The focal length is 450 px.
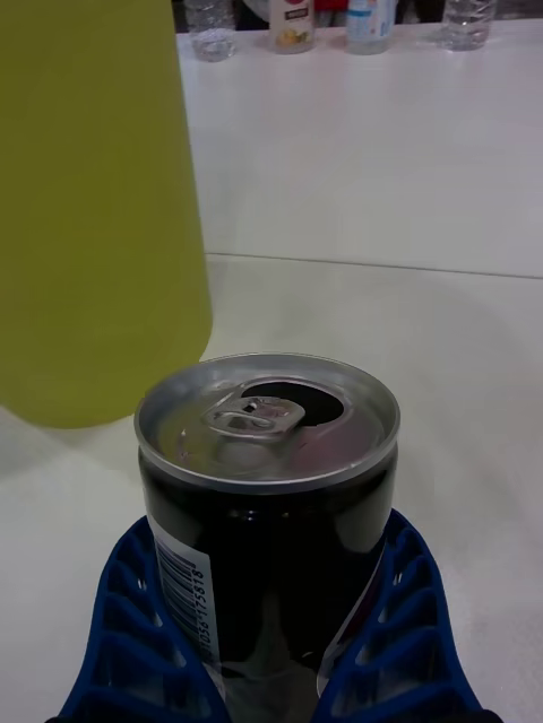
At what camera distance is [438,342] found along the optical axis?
0.277 meters

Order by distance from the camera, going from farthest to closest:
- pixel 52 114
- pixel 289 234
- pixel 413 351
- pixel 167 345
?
pixel 289 234
pixel 413 351
pixel 167 345
pixel 52 114

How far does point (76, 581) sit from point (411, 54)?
2.338ft

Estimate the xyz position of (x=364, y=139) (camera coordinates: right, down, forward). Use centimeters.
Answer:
(10.1, -23.2, 45.4)

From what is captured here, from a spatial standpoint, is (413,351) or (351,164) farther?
(351,164)

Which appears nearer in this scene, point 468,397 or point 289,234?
point 468,397

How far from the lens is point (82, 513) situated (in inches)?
9.13

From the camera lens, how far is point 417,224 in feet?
1.167

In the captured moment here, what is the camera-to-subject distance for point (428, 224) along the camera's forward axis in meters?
0.355

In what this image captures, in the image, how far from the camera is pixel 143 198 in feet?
0.600

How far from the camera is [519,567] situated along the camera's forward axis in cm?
19.4

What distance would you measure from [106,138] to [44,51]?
0.031 metres

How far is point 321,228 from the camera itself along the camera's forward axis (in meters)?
0.363

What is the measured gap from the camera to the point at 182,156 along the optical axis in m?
0.199

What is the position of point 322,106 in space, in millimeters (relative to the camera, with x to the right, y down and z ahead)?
(65, -301, 514)

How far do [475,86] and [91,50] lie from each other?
0.530 meters

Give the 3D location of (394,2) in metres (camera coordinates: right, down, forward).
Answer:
(0.168, -0.479, 0.579)

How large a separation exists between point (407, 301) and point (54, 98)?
234mm

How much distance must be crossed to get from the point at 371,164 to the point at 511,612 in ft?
1.240

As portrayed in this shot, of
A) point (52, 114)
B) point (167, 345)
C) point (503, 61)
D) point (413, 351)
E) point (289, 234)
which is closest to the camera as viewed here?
point (52, 114)

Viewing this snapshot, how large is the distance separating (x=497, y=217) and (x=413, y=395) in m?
0.194

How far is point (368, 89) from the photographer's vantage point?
0.532 m

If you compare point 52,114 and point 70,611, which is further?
point 70,611
